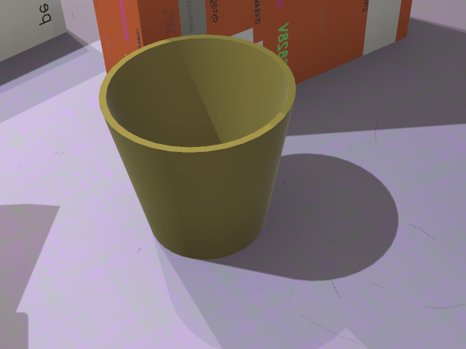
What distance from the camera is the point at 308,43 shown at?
0.404m

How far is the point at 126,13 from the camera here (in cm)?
34.2

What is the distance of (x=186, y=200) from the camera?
0.287m

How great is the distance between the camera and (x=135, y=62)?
0.311m

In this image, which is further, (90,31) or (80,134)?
(90,31)

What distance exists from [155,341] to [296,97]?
179 mm

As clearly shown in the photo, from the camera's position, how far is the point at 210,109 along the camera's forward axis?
33.9 cm

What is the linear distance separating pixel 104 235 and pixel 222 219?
69mm

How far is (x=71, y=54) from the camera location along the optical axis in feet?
1.481

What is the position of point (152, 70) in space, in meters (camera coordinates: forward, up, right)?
(0.320, 0.048, -0.037)

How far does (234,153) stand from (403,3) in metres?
0.219

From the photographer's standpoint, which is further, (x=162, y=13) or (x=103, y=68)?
(x=103, y=68)

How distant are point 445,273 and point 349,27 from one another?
0.556 ft

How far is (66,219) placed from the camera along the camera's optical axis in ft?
1.130

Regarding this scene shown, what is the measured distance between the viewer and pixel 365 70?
42.9cm

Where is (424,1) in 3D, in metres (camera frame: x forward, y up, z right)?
(0.486, 0.120, 0.133)

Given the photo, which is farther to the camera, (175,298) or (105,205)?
(105,205)
